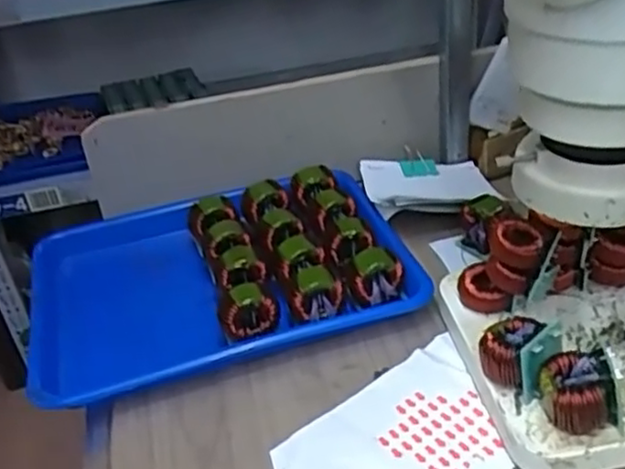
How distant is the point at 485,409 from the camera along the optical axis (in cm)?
50.7

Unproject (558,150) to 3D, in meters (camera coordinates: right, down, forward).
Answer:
(0.144, -0.049, 0.408)

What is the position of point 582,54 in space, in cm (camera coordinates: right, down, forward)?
(13.6, -9.1, 35.1)

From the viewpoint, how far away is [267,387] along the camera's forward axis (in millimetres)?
555

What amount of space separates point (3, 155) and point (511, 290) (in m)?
1.320

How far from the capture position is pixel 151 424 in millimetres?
535

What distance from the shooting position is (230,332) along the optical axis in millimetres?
561

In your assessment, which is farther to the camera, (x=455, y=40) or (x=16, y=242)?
(x=16, y=242)

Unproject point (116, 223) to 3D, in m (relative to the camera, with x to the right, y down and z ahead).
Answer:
(-0.205, -0.012, 0.729)

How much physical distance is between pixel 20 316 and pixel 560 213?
1437 mm

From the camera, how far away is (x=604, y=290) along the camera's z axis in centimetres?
56.0

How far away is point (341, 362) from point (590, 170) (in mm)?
255

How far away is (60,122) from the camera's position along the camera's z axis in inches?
63.00

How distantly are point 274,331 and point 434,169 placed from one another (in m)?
0.291

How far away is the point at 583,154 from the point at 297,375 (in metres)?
0.282

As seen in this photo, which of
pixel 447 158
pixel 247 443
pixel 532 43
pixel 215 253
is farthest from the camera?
pixel 447 158

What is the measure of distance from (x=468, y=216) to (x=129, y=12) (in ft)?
3.062

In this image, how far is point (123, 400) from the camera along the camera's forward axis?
0.546 m

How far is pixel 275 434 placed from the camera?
1.673ft

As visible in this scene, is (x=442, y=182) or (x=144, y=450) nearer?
(x=144, y=450)

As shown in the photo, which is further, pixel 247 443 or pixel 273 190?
pixel 273 190

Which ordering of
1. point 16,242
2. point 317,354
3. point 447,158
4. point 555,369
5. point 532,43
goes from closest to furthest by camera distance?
point 532,43
point 555,369
point 317,354
point 447,158
point 16,242

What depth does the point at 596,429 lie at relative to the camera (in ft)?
1.466
